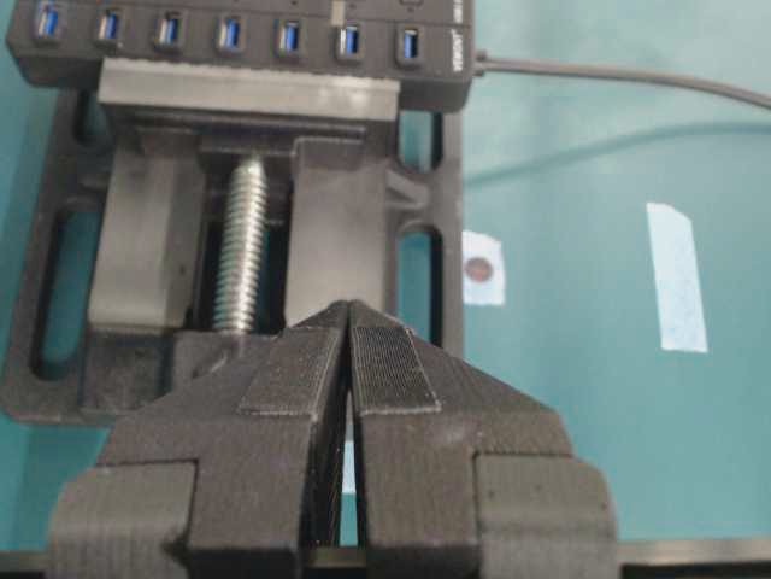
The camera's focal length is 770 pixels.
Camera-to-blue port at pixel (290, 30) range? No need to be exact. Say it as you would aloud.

Twenty-six centimetres

